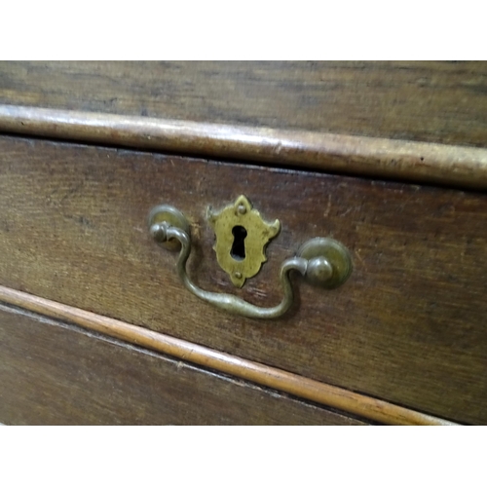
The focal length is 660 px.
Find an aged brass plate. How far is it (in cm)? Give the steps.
Position in the image: (241, 239)
Edge pixels: (239, 196), (243, 284)
Size in pixels = √((243 − 239)² + (284 − 196)²) = 88 px
Actual size ≈ 4.2 cm
Distance from the camera = focal length × actual size / size in pixels = 660 × 4.2 / 88 = 31.5 cm
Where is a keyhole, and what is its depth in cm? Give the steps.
Position in the image: (239, 243)
Edge pixels: (238, 259), (239, 225)
Size in pixels = √((239 − 238)² + (259 − 225)²) = 34 px
Actual size ≈ 1.6 cm
Distance from the camera = focal length × actual size / size in pixels = 660 × 1.6 / 34 = 31.1 cm
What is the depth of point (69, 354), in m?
0.396
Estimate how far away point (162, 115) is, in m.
0.298
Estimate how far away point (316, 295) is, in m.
0.312
